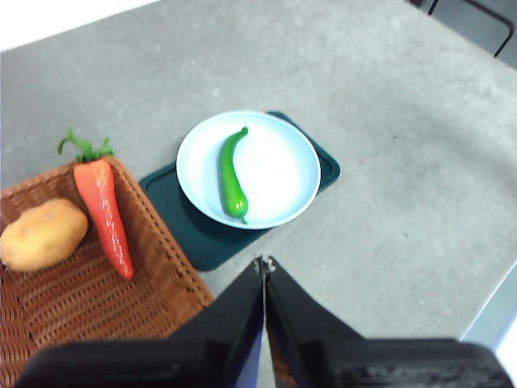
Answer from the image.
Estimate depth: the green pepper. Depth: 47.7 cm.
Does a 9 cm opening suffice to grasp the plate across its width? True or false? false
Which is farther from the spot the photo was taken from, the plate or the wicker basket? It would be the plate.
